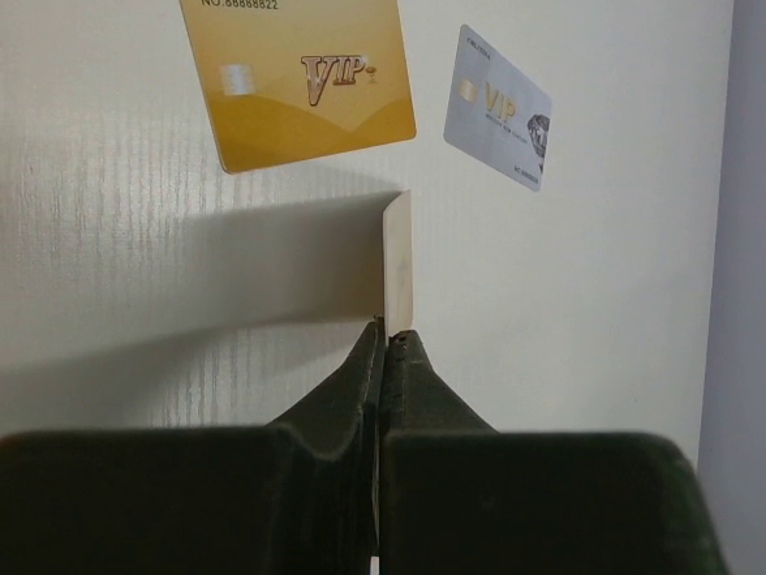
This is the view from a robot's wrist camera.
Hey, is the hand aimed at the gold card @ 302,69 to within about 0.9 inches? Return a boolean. false
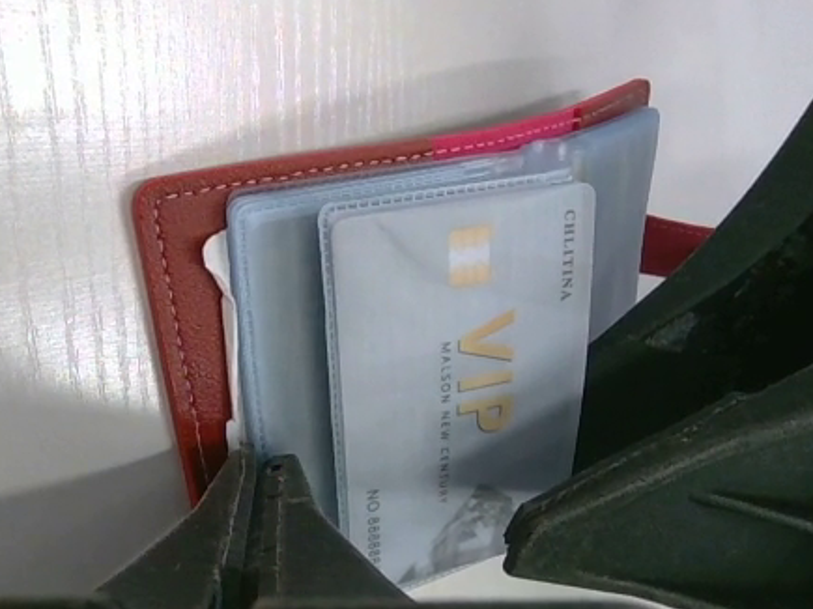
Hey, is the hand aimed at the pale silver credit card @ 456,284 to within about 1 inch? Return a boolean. false
